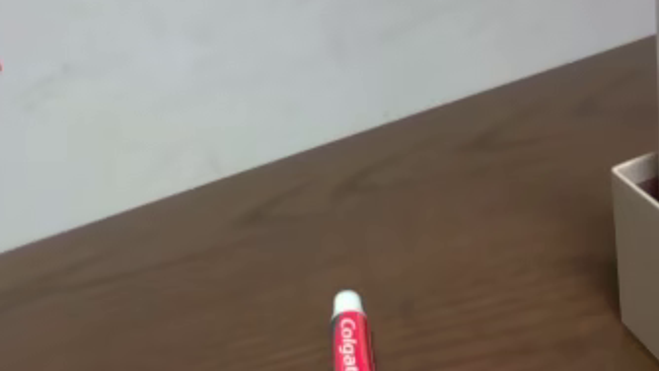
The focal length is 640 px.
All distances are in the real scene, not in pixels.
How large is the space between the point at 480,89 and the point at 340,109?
0.137m

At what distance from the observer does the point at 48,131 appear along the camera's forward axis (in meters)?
0.587

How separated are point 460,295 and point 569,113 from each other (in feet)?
0.778

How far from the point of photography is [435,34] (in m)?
0.598

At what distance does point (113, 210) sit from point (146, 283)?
6.14 inches

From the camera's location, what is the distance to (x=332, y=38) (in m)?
0.586

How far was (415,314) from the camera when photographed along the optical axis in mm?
376

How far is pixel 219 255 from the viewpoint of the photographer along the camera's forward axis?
503 millimetres

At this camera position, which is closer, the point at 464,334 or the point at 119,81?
the point at 464,334

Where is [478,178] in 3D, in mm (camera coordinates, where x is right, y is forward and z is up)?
(113, 490, 5)

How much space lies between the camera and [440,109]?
62.0 centimetres

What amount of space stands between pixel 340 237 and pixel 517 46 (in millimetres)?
278

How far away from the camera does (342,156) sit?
0.595 m

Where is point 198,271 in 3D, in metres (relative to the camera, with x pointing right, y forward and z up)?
(-0.102, 0.492, -0.067)

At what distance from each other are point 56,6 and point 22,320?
26.1cm

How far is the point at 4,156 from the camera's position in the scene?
1.942 ft

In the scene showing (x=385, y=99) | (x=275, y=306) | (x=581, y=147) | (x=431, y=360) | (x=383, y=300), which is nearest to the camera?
(x=431, y=360)

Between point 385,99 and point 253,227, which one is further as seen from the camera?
point 385,99

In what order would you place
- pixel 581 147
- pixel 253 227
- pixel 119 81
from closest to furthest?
pixel 581 147 → pixel 253 227 → pixel 119 81

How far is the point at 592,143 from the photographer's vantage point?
1.602ft

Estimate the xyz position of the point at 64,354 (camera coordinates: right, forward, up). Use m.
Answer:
(-0.188, 0.444, -0.120)

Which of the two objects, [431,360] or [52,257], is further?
[52,257]

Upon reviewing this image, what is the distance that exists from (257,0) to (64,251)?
11.37 inches
